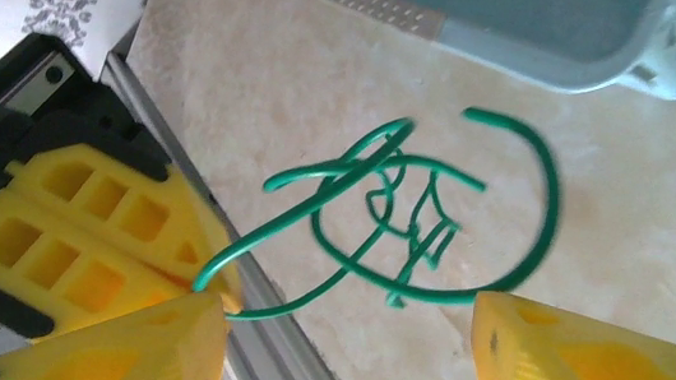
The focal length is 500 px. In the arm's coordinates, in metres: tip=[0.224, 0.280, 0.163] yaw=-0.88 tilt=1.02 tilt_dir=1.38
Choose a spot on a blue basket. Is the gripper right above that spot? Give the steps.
Blue basket: at (370, 7)
Going straight down, the gripper lands at: (627, 287)
Gap right in the picture ≈ -0.052 m
Gap up in the picture ≈ 0.109 m
Picture right, in the arm's axes = (cos(yaw), sin(yaw)) = (cos(-0.88), sin(-0.88)) = (0.637, -0.771)
Picture up, in the arm's axes = (-sin(yaw), cos(yaw)) = (0.771, 0.637)
Move = gap right × picture right + gap up × picture up = -0.052 × (0.637, -0.771) + 0.109 × (0.771, 0.637) = (0.051, 0.110) m
New position = tip + move = (0.224, 0.280) + (0.051, 0.110) = (0.275, 0.390) m
Distance to move = √(0.051² + 0.110²) = 0.121 m
Lined up (within 0.02 m)? 0.121 ≥ 0.02, so no
